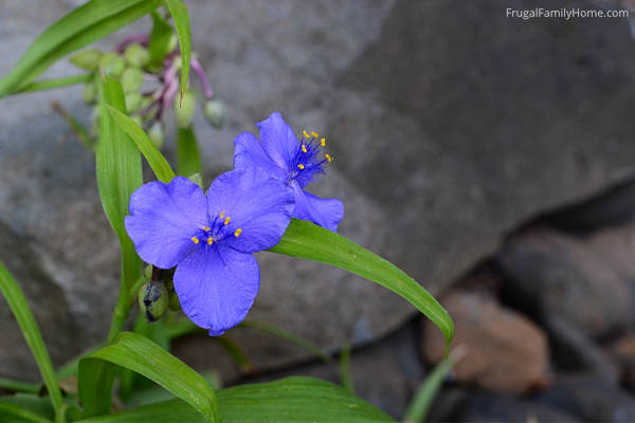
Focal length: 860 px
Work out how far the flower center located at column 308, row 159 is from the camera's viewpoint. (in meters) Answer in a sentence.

The flower center located at column 308, row 159 appears at a camera distance of 0.33 m.

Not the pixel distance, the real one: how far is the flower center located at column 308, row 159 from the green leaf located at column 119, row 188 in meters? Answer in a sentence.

The distance separating the flower center located at column 308, row 159 and the green leaf located at column 119, row 188 is roughly 0.07 m.

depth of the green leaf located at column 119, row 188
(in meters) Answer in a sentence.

The green leaf located at column 119, row 188 appears at a camera distance of 0.33 m.

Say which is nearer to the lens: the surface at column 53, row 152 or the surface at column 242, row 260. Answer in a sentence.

Of the surface at column 53, row 152 and the surface at column 242, row 260, the shallower in depth is the surface at column 242, row 260.

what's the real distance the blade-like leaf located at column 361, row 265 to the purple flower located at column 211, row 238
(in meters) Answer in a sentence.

distance from the blade-like leaf located at column 361, row 265 to the purple flower located at column 211, row 238 is roughly 0.05 m

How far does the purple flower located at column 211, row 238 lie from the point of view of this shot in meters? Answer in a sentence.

The purple flower located at column 211, row 238 appears at a camera distance of 0.29 m.

